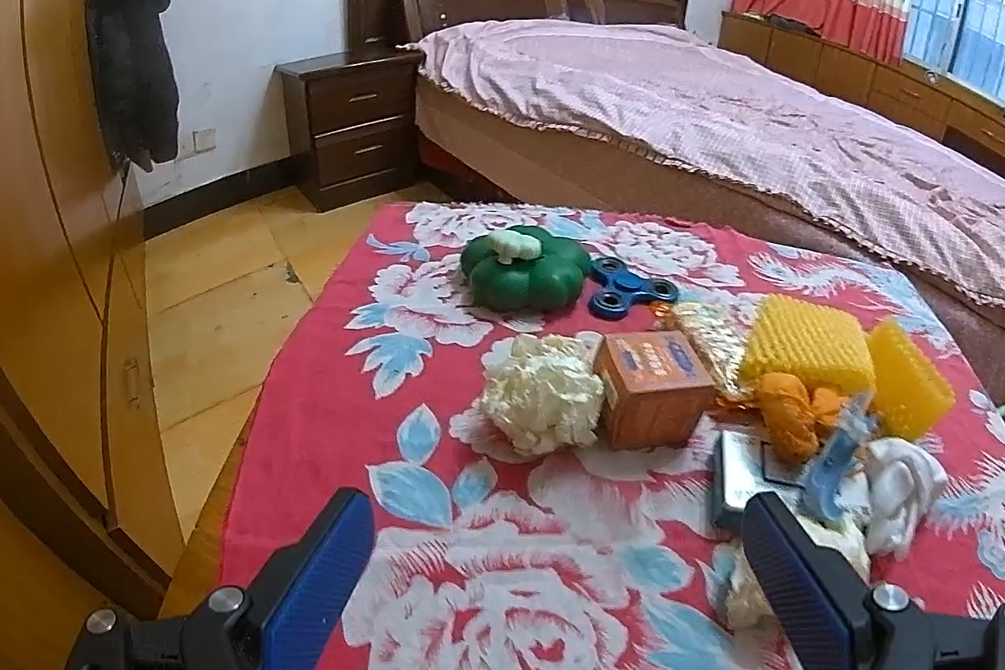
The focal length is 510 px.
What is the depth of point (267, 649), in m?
0.058
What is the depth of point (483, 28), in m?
1.590
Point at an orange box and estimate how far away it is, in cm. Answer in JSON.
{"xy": [659, 388], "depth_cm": 24.0}
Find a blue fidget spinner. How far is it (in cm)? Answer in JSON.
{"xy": [623, 289], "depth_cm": 36.8}
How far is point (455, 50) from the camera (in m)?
1.452
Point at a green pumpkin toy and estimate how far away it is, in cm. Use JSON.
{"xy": [541, 270], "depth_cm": 34.1}
